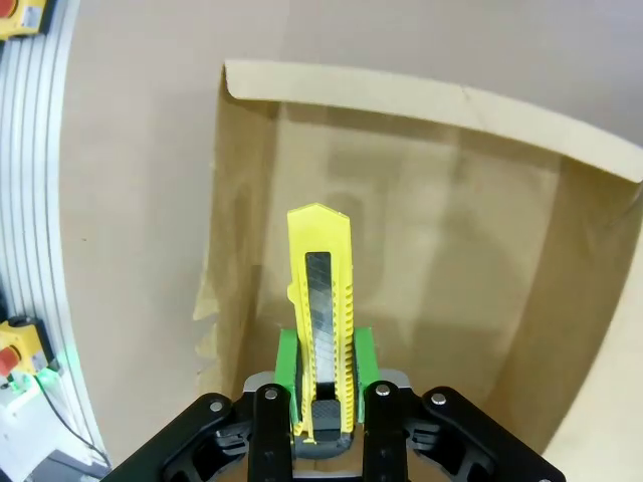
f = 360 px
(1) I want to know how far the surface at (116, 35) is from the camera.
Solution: 197 mm.
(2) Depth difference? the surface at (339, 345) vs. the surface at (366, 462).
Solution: By about 52 mm.
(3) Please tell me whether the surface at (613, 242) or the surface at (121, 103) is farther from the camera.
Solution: The surface at (121, 103).
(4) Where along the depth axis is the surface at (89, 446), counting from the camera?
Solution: Depth: 514 mm.
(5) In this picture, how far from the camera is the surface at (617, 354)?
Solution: 130 mm from the camera.
